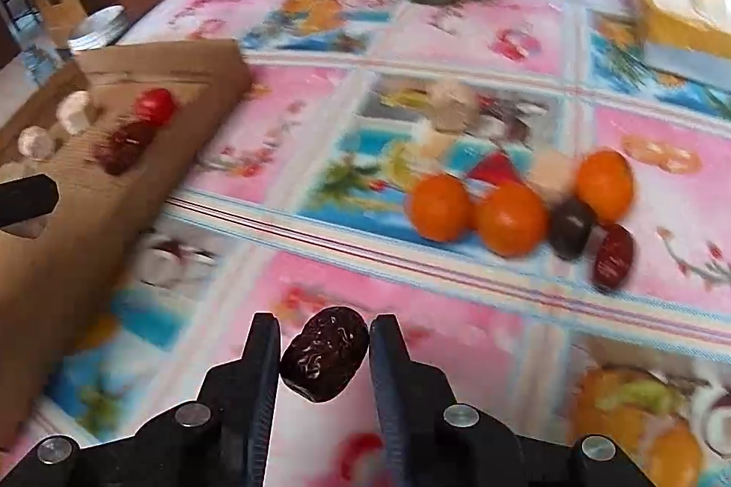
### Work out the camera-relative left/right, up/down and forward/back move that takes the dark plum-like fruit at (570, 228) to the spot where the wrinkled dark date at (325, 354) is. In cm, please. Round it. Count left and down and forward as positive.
[11, 3, -7]

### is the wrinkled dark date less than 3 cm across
Yes

